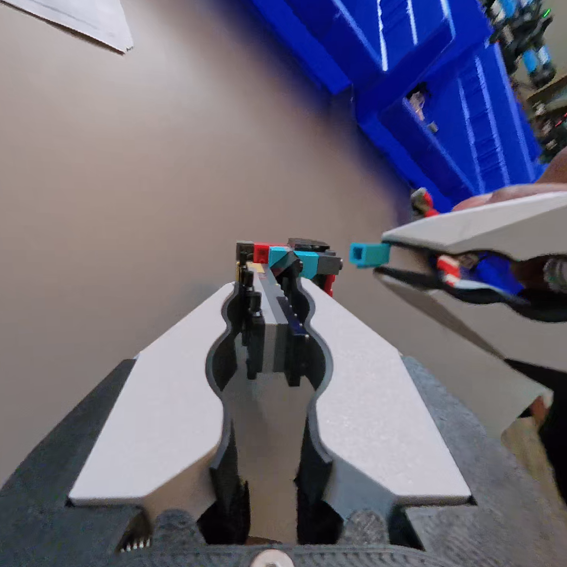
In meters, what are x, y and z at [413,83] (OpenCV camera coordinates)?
(0.109, -0.166, 0.341)

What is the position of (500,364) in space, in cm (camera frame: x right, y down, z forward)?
(28.9, 11.2, 50.1)

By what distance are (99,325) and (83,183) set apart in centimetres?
6.1

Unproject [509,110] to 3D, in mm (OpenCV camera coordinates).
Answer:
(282, -212, 506)

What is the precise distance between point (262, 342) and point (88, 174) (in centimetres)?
11.2

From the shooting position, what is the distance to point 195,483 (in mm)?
64

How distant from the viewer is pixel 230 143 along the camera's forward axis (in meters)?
0.238

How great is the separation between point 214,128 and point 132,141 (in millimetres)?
62

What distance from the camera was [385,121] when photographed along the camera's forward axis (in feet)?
1.214

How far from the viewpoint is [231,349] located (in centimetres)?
10.3

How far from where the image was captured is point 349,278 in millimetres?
289

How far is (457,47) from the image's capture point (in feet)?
1.935

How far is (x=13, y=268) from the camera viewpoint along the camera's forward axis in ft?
0.415

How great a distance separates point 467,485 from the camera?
0.063 metres

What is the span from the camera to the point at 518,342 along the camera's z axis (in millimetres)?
152
